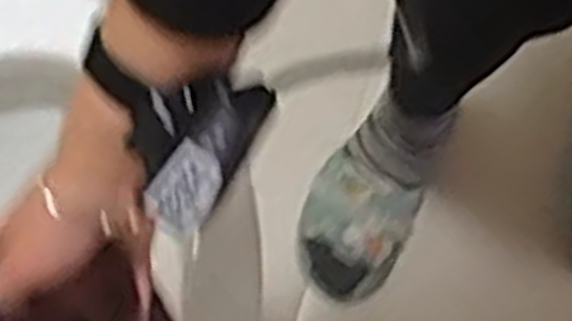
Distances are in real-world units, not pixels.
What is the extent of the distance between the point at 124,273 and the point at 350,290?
0.540 meters

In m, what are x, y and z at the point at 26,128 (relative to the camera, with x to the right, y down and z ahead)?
(-0.199, -0.025, 0.841)

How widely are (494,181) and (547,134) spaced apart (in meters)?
0.069

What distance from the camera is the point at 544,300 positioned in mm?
1113

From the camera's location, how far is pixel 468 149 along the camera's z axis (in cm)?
113.2

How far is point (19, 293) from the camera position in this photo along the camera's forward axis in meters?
0.537

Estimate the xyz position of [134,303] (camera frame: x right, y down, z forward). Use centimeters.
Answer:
(-7.6, 7.2, 55.1)

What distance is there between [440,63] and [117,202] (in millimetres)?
481

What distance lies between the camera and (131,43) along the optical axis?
45.5 cm

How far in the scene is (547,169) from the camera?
1.133 metres

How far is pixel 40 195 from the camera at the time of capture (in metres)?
0.519

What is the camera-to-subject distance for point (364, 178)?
1.070 m

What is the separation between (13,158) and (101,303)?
32.3 centimetres

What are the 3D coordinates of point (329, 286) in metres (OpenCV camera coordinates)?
(0.041, 0.120, 1.057)

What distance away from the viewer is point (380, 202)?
106.8 cm

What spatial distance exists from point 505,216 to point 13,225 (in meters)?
0.691

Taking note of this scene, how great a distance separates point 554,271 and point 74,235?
27.83 inches

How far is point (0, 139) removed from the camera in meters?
0.829
